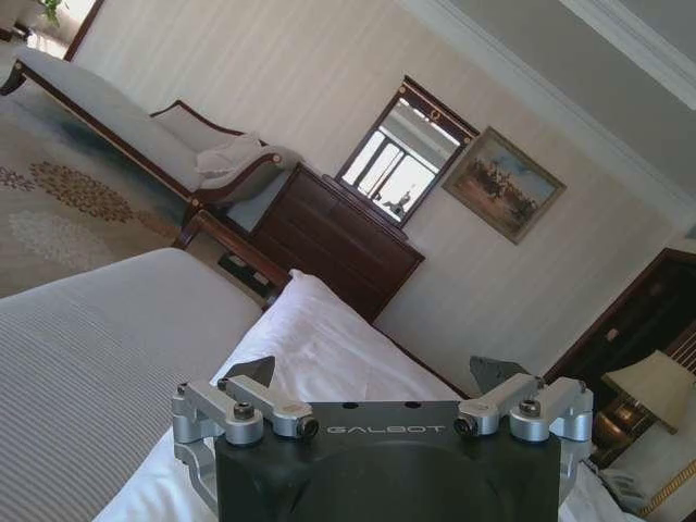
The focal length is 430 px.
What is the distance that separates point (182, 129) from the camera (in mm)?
3495

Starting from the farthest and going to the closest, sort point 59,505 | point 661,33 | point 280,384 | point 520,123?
point 520,123 → point 661,33 → point 280,384 → point 59,505

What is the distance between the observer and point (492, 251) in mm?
3630

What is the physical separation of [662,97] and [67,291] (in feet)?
10.31

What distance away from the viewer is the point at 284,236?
10.644ft

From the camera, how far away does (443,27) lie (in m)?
3.34

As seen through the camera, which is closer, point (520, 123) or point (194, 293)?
point (194, 293)

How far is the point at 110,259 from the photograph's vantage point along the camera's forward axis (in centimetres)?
213.5

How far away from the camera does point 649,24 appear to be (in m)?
2.26

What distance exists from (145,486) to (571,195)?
3.70m

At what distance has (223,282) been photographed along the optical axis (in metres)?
1.65

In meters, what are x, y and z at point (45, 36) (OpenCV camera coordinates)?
(-2.768, -2.090, 3.854)

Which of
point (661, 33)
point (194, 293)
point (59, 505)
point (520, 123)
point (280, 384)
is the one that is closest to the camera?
point (59, 505)

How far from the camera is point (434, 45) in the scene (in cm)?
337.3

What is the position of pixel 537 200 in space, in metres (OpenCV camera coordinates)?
(1.543, -0.546, 3.518)

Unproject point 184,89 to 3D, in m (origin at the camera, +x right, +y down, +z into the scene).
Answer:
(-1.395, -1.488, 3.575)

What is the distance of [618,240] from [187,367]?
11.895 ft

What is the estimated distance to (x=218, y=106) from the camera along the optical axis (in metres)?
3.58

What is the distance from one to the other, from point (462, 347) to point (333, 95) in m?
2.42

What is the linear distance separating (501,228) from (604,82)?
49.62 inches

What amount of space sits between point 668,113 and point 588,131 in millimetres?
778

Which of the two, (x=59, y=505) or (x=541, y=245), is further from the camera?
(x=541, y=245)

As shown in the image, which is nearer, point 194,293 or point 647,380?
point 194,293
